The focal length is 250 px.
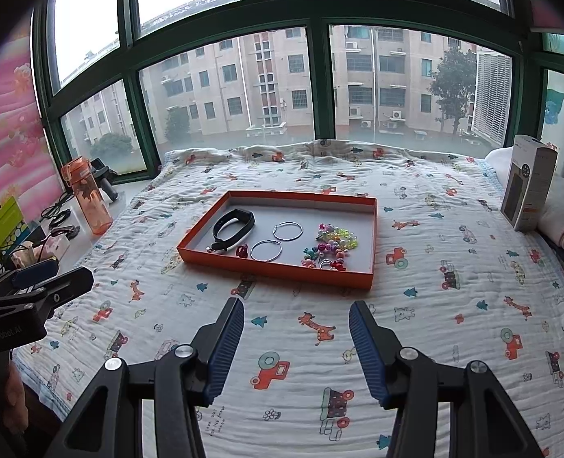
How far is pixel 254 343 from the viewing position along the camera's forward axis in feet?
0.86

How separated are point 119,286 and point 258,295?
25.7 centimetres

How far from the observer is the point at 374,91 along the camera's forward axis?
565 mm

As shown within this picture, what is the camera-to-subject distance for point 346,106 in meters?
0.61

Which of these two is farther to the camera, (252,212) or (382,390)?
(252,212)

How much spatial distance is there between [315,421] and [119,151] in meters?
1.07

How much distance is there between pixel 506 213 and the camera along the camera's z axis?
0.36 meters

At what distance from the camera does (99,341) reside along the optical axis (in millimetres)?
268

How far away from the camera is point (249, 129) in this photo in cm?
70.8

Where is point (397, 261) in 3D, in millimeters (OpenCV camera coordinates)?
(167, 47, 333)

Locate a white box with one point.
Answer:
[532,187]

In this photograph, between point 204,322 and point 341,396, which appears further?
point 204,322

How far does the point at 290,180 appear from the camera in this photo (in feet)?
1.90

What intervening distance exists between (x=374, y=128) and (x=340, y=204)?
331 millimetres

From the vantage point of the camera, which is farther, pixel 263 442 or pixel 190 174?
pixel 190 174

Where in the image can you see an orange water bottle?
(88, 197)

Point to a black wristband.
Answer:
(231, 226)

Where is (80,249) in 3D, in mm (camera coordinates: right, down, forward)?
(-545, 50, 509)

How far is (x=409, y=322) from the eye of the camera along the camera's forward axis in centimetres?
25.0

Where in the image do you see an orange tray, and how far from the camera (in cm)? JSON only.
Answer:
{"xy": [273, 270], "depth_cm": 33.3}

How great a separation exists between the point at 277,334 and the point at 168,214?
0.41 metres
